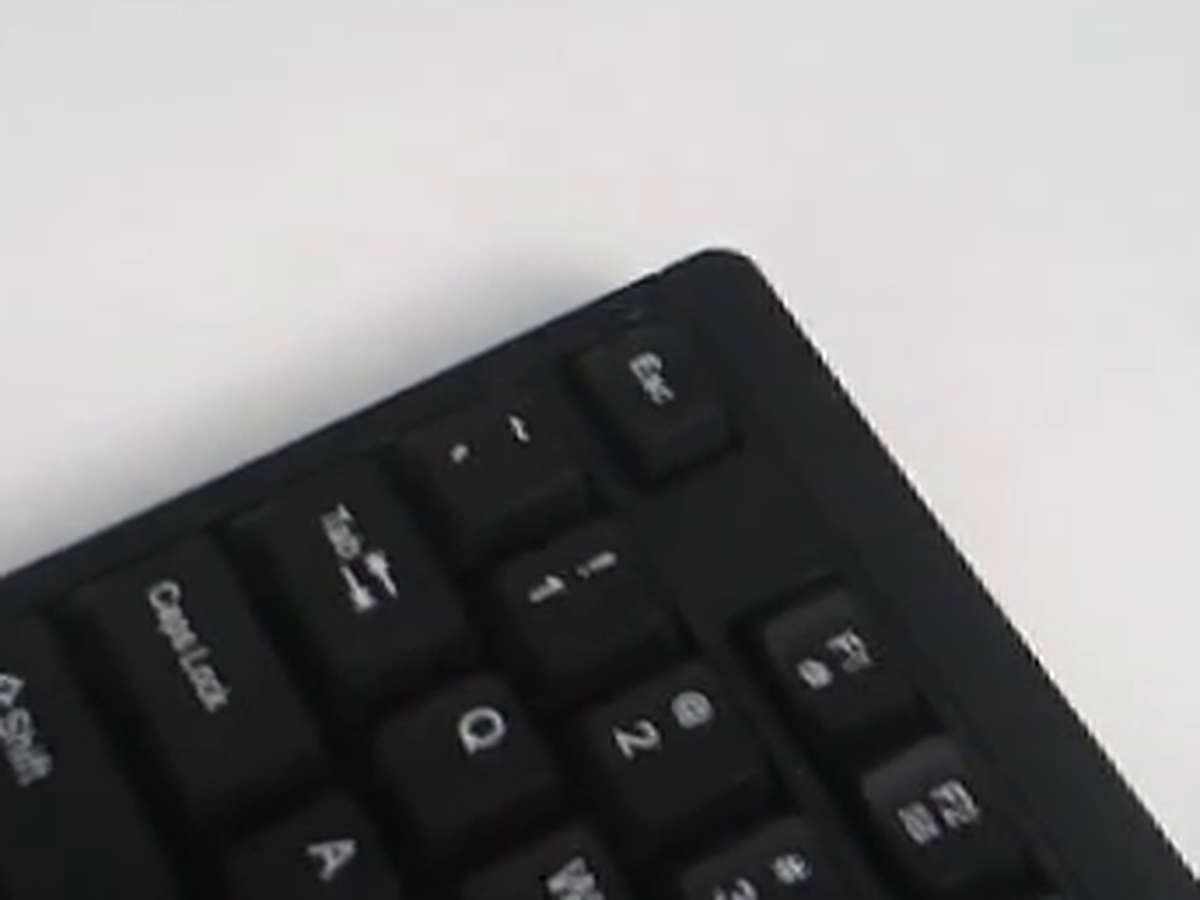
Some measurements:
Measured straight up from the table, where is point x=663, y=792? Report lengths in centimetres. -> About 2.2 cm.
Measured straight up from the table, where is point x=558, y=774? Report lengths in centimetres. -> About 1.9 cm.
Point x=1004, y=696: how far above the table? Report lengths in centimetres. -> About 2.0 cm.
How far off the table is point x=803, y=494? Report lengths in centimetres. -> About 1.9 cm.
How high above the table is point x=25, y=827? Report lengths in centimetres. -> About 2.0 cm.
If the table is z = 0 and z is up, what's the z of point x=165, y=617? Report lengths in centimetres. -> About 2.1 cm.
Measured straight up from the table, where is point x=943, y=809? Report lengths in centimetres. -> About 2.3 cm.
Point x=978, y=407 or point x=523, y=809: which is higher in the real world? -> Point x=523, y=809.
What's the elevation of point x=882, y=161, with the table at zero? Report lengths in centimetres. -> About 0.0 cm.
